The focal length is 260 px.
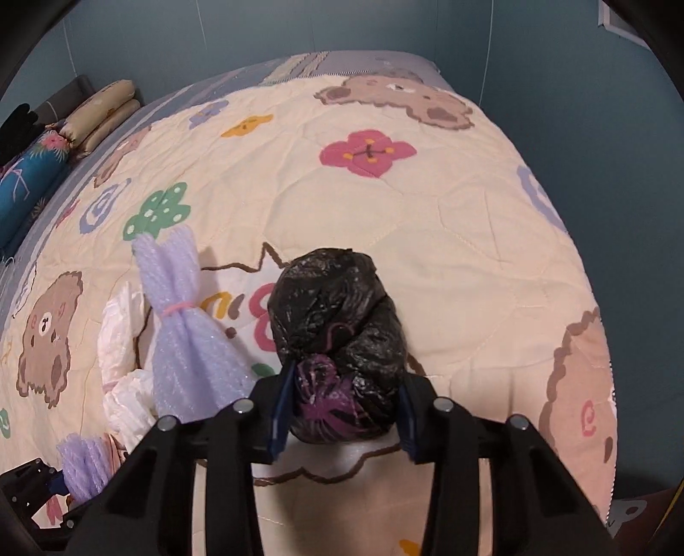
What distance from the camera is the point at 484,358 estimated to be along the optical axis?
0.123 metres

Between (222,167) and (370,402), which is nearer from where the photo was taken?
(370,402)

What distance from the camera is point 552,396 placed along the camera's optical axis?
0.338ft

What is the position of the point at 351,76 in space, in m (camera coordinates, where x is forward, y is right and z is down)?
(0.335, 0.017, -0.362)

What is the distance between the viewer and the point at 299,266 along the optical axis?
0.110 meters

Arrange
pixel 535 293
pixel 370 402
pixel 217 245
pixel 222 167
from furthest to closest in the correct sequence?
1. pixel 222 167
2. pixel 217 245
3. pixel 535 293
4. pixel 370 402

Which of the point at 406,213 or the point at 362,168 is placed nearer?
the point at 406,213

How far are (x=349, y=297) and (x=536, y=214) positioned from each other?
19.5 centimetres

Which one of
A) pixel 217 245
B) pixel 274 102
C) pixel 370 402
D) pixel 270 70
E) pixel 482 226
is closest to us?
pixel 370 402

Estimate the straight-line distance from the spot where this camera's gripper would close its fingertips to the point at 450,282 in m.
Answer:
0.079

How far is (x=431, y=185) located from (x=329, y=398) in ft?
0.578

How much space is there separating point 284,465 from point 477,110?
1.560ft

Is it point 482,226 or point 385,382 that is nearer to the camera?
point 385,382

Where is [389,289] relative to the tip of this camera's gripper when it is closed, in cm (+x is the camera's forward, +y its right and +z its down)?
(2.2, 2.7, -3.8)

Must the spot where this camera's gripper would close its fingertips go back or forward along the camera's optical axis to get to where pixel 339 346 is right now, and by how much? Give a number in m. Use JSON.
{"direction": "back", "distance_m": 0.035}

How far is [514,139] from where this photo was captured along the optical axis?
0.761 meters

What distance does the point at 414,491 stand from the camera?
0.314 feet

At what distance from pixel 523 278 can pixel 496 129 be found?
26.0 cm

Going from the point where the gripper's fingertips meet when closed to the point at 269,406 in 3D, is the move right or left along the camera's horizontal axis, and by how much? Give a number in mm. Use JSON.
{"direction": "left", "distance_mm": 25}

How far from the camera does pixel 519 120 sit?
68.7cm

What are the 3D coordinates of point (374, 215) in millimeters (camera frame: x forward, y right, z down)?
(180, 23, -54)

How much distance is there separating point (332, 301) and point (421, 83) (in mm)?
456

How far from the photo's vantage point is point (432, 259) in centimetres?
15.7

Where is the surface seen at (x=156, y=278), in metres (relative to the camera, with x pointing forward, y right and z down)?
(0.140, -0.121, -0.008)

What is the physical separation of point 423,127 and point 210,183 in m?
0.234

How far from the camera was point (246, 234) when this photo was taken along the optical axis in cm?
19.2

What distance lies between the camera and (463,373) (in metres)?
0.121
